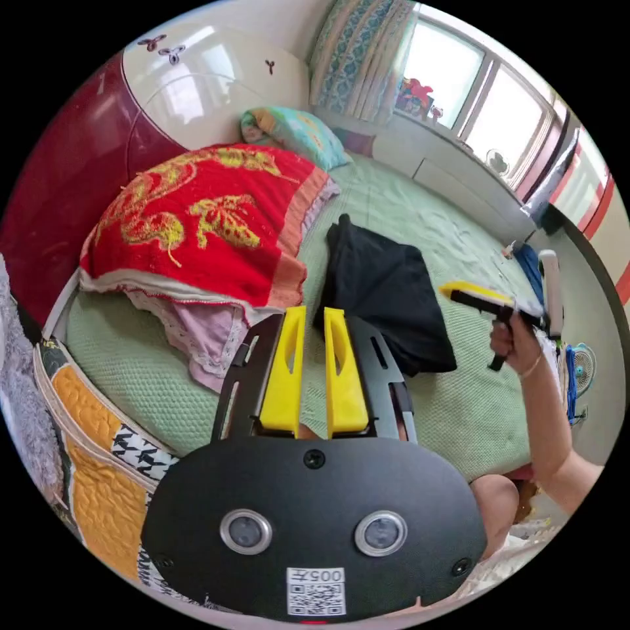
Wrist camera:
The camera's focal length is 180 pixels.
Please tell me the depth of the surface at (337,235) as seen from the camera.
408 millimetres.
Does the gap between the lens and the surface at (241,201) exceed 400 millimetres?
Nope.
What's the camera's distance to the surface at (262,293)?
306 millimetres.
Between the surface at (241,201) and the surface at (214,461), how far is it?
363 millimetres.
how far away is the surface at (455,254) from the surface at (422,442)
716 millimetres.
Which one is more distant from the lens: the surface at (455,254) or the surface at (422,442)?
The surface at (455,254).
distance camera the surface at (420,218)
707 millimetres.
